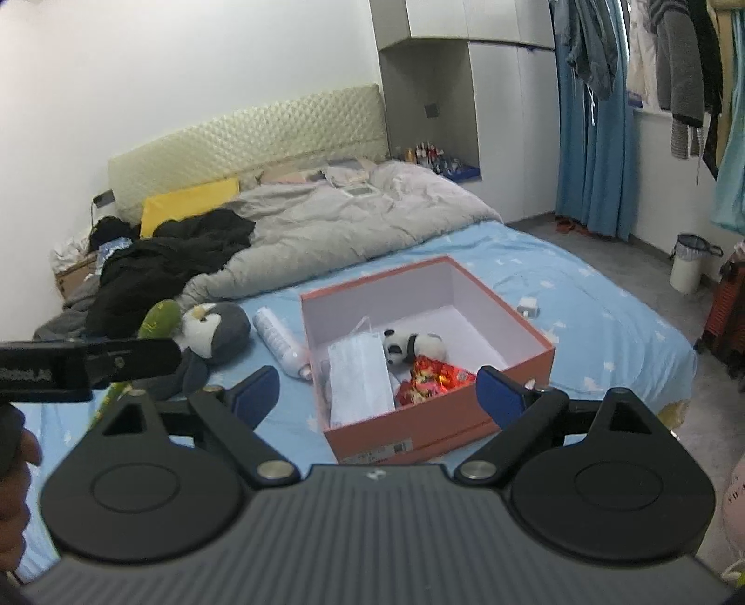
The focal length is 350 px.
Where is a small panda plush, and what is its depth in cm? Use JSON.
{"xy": [407, 346], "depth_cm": 57.5}
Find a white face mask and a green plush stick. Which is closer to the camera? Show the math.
White face mask: at (361, 376), depth ≈ 50.9 cm
Green plush stick: at (156, 322), depth ≈ 57.7 cm
Compare the depths: 50.9 < 57.7
Answer: white face mask
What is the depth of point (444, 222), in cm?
106.3
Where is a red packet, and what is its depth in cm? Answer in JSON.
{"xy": [438, 374], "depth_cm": 51.9}
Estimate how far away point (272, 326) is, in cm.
67.7
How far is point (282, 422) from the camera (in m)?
0.523
